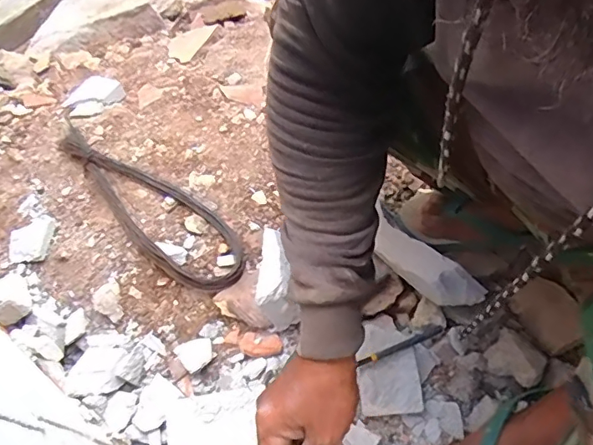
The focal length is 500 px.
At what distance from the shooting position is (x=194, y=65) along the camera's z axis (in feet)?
3.399

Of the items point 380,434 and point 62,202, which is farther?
point 62,202

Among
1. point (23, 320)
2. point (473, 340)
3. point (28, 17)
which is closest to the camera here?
point (473, 340)

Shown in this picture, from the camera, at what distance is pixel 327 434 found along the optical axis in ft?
1.414

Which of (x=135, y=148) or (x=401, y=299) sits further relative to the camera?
(x=135, y=148)

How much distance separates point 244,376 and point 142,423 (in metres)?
0.173

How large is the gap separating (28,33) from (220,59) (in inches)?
19.59

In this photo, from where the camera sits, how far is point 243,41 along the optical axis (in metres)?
1.053

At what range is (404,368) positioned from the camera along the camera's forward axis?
0.640 meters

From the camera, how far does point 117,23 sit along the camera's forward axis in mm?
1119

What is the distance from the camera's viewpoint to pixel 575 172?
0.254 m

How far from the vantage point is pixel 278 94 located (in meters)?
0.417

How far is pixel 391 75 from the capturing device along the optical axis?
40.1 cm

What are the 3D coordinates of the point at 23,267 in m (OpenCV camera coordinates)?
(-0.463, 0.076, 0.857)

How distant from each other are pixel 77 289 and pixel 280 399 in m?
0.515

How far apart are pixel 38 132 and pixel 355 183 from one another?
761mm

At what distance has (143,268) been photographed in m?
0.787

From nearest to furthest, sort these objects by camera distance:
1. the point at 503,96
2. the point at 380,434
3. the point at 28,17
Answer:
the point at 503,96 < the point at 380,434 < the point at 28,17

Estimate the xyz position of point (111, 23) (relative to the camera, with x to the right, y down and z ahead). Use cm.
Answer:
(-41.0, -44.1, 112.0)

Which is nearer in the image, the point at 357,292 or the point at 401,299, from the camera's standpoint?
the point at 357,292

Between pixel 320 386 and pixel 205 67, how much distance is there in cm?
78.2

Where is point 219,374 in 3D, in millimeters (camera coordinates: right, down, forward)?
(-109, 215, 716)

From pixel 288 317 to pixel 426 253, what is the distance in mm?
201
